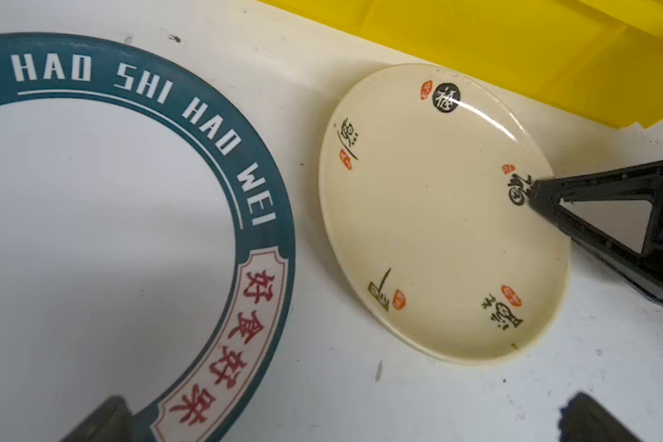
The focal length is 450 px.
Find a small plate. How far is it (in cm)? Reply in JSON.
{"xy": [456, 265], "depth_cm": 24.0}
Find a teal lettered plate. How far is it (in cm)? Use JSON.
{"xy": [4, 237], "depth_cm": 16.9}
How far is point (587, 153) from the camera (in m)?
0.341
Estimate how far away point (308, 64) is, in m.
0.277
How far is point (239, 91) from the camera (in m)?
0.248
